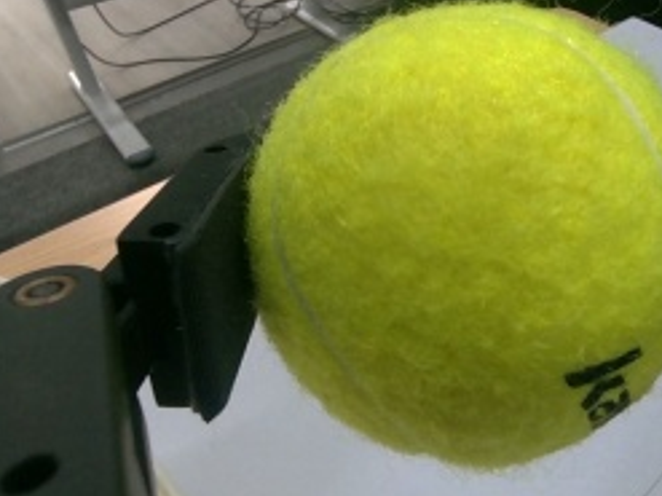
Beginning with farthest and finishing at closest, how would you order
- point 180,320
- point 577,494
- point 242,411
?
point 242,411 > point 577,494 > point 180,320

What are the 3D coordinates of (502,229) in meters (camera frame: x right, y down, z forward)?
(0.019, -0.002, 0.062)

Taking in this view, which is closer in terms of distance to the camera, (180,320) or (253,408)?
(180,320)

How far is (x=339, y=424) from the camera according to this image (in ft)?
1.021

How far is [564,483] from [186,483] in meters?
0.184

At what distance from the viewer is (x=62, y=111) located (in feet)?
5.819

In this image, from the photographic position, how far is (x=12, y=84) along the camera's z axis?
6.199ft

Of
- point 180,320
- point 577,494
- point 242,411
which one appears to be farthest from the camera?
point 242,411

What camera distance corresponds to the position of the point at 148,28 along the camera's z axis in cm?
210.6

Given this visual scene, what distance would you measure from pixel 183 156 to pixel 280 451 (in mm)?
1370

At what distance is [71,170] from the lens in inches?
62.13

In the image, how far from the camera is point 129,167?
1570mm

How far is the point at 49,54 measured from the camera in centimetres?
201.1

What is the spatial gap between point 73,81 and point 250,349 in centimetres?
174.2

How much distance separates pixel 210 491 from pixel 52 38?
214.2cm

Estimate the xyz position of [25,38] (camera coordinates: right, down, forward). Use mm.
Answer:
(-1007, -703, 2096)

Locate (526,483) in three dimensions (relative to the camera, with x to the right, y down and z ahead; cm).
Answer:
(9.6, 11.6, 27.8)

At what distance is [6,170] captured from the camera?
1595 millimetres

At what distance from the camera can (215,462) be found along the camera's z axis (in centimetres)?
30.5

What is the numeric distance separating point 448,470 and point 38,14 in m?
2.396

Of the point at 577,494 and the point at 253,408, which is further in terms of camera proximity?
the point at 253,408

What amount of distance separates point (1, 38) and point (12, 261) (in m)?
2.005
